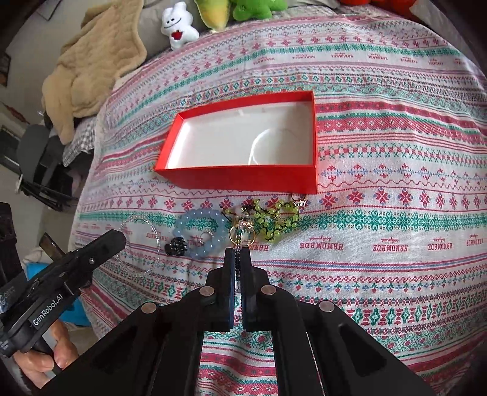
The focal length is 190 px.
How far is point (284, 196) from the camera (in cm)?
19.5
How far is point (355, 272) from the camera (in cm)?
14.1
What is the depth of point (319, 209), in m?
0.171
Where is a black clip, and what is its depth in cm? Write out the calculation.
Location: (176, 247)
Edges: (175, 236), (175, 256)
Apparent span = 256 − 236 = 20 px
Actual span ≈ 2.4 cm
Distance = focal length × actual span ÷ apparent span = 190 × 2.4 ÷ 20 = 22.8 cm
